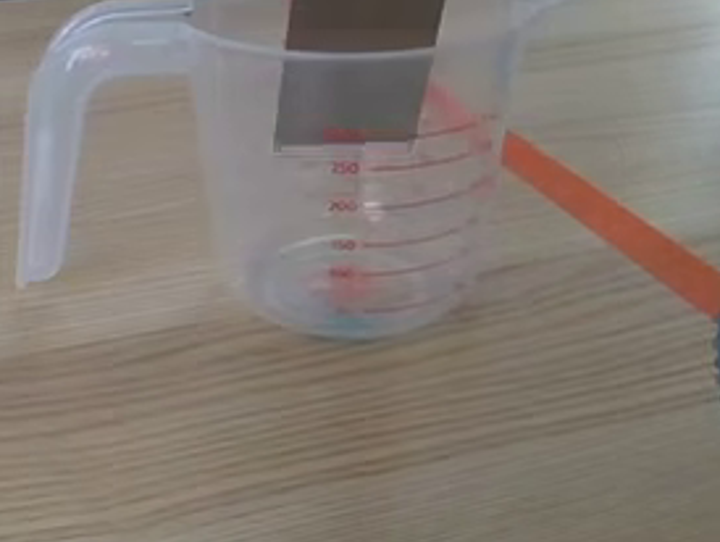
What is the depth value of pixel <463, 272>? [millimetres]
Somewhere near 302 mm.
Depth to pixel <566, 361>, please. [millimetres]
The depth is 286 mm.
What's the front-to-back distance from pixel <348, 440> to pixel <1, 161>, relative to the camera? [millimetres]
That's about 143 mm.
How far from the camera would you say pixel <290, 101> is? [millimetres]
Estimated at 245 mm.
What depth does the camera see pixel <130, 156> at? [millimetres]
Maybe 400 mm.
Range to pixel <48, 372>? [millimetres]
Estimated at 272 mm.
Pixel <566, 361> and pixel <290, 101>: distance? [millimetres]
It comes to 104 mm.
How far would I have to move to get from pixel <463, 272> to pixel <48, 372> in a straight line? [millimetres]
Around 120 mm.
